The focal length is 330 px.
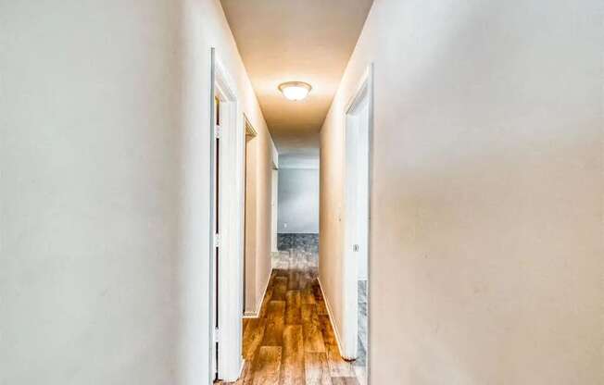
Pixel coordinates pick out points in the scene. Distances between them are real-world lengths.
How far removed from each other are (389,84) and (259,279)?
3.09 meters

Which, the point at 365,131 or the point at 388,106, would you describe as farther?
the point at 365,131

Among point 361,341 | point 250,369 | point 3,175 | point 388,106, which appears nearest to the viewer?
point 3,175

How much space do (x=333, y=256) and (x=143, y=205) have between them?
2.76m

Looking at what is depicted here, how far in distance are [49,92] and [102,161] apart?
0.18m

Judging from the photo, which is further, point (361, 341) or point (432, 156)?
point (361, 341)

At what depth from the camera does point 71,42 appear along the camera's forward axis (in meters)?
0.62

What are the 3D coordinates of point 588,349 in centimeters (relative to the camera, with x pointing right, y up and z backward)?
(44, -24, -50)

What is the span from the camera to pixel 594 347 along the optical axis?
49 cm

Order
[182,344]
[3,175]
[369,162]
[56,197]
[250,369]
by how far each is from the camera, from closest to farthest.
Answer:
1. [3,175]
2. [56,197]
3. [182,344]
4. [369,162]
5. [250,369]

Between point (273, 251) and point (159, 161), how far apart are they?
7.06 meters

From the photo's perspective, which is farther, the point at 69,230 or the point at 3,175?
the point at 69,230

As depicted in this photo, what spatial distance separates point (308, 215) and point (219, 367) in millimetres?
8785

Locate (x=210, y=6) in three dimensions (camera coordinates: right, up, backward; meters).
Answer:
(-0.45, 0.91, -1.61)

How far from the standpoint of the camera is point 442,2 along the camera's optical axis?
98 centimetres

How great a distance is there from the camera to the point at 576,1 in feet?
1.71

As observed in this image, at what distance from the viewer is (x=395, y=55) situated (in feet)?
4.75

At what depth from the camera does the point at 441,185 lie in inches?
39.4

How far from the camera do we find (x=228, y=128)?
2381mm

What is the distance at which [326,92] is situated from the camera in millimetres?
3381

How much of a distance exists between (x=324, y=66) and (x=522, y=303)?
2437 millimetres

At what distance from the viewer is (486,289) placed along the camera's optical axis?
0.76m

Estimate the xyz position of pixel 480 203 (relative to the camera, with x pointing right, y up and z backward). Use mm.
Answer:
(426, -25, -783)
